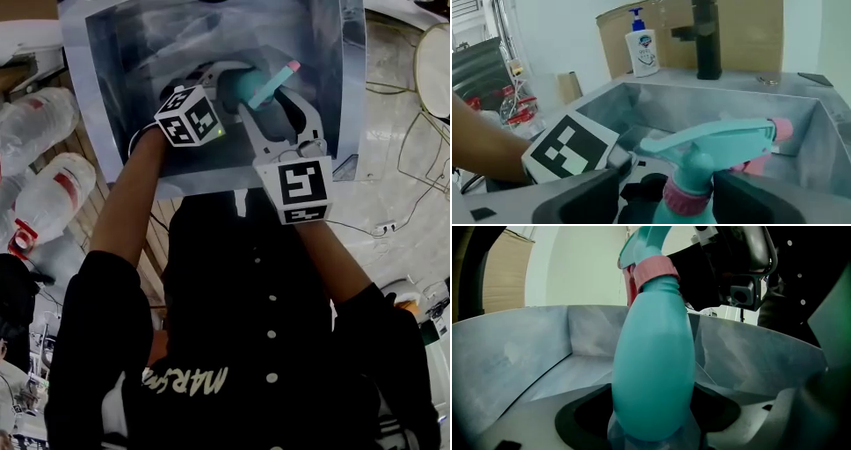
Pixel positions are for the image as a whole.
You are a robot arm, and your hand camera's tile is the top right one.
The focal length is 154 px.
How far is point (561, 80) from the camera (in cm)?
93.1
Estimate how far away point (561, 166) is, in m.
0.113
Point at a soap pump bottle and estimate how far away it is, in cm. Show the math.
Position in the image: (640, 51)
Edges: (625, 44), (655, 40)
Size in pixels = sqrt((655 - 625)^2 + (44 - 40)^2) = 30 px
Real size ≈ 7.6 cm
Depth = focal length * real size / size in pixels = 154 * 7.6 / 30 = 39.0 cm
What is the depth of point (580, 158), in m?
0.127
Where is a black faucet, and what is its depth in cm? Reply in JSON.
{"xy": [705, 44], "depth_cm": 28.8}
